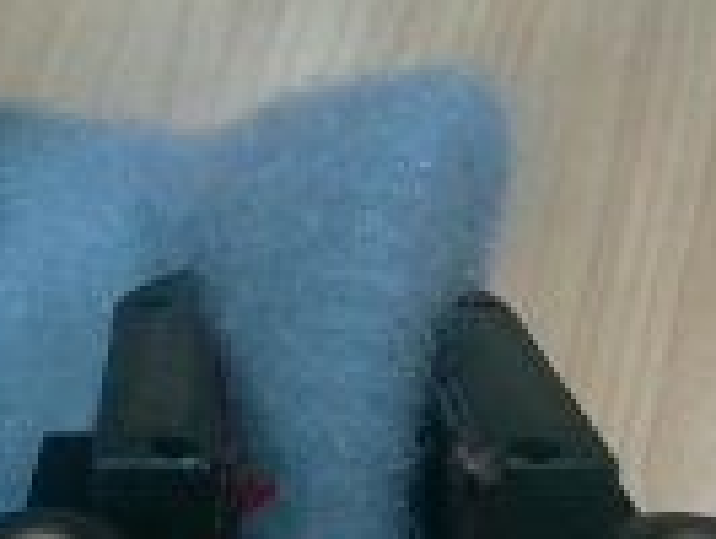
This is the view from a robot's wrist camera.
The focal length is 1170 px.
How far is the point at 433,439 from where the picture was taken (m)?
About 0.084 m.
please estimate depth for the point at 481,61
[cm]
About 25.1 cm.
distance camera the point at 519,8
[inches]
About 10.1 in.
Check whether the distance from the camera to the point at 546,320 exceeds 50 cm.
No.
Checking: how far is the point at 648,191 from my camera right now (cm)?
About 23.4 cm.
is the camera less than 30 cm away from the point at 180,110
Yes.
